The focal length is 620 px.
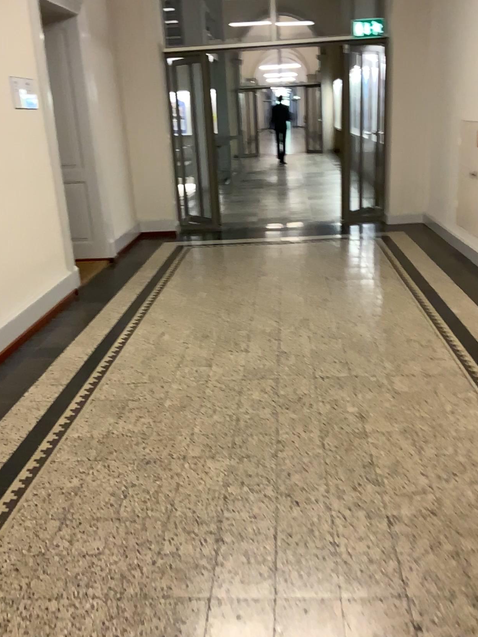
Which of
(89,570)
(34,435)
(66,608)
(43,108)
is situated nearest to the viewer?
(66,608)

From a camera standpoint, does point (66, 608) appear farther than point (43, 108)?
No

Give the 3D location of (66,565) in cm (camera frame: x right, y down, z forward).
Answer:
(-58, 83, 211)

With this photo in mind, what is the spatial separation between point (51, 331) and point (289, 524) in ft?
9.07

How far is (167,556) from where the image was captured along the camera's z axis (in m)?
2.12

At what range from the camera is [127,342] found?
13.6 feet

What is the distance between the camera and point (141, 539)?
222cm

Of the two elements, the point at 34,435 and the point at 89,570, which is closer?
the point at 89,570

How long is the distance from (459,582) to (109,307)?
352 cm

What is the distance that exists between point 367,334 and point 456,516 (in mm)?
1873

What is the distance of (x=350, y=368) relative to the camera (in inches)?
139

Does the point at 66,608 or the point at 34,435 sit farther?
the point at 34,435

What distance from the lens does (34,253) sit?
4569 millimetres

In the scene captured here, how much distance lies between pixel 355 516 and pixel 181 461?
2.63 ft

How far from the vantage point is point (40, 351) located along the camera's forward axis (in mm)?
4090

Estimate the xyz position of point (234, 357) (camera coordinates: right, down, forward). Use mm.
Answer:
(-29, 235, 3789)

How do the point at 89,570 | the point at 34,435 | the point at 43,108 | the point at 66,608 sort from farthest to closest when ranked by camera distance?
1. the point at 43,108
2. the point at 34,435
3. the point at 89,570
4. the point at 66,608

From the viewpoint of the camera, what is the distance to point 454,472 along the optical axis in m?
2.49

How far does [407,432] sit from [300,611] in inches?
46.0

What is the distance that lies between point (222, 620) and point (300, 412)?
4.39 ft

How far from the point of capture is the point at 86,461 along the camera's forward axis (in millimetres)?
2740

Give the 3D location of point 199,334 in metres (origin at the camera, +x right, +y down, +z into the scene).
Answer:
(-0.27, 0.10, 4.20)

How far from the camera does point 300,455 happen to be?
2689 millimetres
